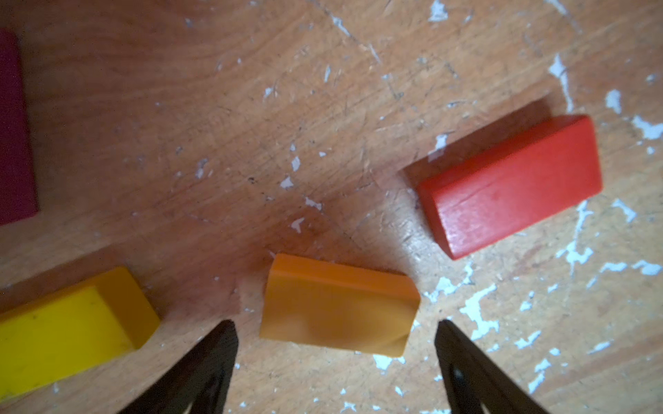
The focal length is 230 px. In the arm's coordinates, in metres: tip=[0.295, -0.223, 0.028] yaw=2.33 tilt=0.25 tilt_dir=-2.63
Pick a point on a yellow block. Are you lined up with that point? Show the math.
Yellow block: pixel (332, 305)
Going straight down, the gripper lands at: (335, 331)
Offset right in the image: about -0.001 m
Offset up in the image: about 0.013 m
Image right, in the arm's axes = (cos(yaw), sin(yaw)) = (cos(2.33), sin(2.33)) = (-0.688, 0.725)
Image up, in the arm's axes = (-sin(yaw), cos(yaw)) = (-0.725, -0.688)
Move = offset right * image right + offset up * image up = -0.001 * (-0.688, 0.725) + 0.013 * (-0.725, -0.688) = (-0.009, -0.010) m
Target = tip + move = (0.295, -0.223) + (-0.009, -0.010) = (0.286, -0.233) m
Distance to move = sqrt((-0.009)^2 + (-0.010)^2) = 0.013 m
Lined up (within 0.02 m)? 0.013 < 0.02, so yes
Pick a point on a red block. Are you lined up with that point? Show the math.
Red block: pixel (535, 174)
Going straight down, the gripper lands at: (335, 331)
Offset right in the image: about 0.072 m
Offset up in the image: about 0.060 m
Image right, in the arm's axes = (cos(yaw), sin(yaw)) = (cos(2.33), sin(2.33)) = (-0.688, 0.725)
Image up, in the arm's axes = (-sin(yaw), cos(yaw)) = (-0.725, -0.688)
Move = offset right * image right + offset up * image up = 0.072 * (-0.688, 0.725) + 0.060 * (-0.725, -0.688) = (-0.093, 0.011) m
Target = tip + move = (0.295, -0.223) + (-0.093, 0.011) = (0.202, -0.212) m
Distance to move = sqrt((-0.093)^2 + 0.011^2) = 0.094 m
Lined up (within 0.02 m)? 0.094 >= 0.02, so no
